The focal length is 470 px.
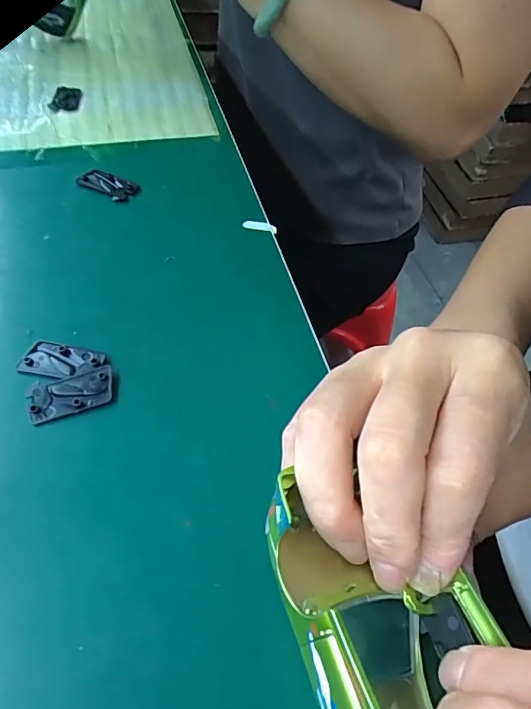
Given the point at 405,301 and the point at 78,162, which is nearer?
the point at 78,162

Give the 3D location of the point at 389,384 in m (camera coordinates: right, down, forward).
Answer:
(0.038, 0.009, 0.143)

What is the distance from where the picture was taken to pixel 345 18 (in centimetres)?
30.5

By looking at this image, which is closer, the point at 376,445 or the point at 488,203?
the point at 376,445

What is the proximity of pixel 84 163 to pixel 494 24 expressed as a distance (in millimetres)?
274

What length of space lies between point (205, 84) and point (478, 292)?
257 millimetres

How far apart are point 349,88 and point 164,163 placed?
5.88 inches

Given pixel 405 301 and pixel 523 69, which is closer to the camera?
pixel 523 69

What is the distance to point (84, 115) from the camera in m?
0.313

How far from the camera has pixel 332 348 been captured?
737 millimetres

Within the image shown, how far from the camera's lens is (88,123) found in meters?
0.310

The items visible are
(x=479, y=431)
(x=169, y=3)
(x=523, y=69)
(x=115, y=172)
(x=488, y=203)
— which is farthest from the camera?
(x=488, y=203)

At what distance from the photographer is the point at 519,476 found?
0.159 meters

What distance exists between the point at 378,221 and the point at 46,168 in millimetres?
348

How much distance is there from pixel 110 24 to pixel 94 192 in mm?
241

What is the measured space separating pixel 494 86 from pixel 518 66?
0.68 inches

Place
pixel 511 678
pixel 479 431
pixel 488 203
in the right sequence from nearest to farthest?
pixel 511 678 < pixel 479 431 < pixel 488 203

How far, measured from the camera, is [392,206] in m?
0.507

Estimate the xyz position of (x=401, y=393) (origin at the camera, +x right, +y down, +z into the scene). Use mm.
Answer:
(40, 11, 135)

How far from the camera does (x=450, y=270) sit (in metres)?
1.384

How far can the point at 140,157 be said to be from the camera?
0.968ft

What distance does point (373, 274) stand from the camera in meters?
0.569

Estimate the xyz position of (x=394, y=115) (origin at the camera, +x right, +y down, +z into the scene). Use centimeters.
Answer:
(9.6, -17.8, 34.7)
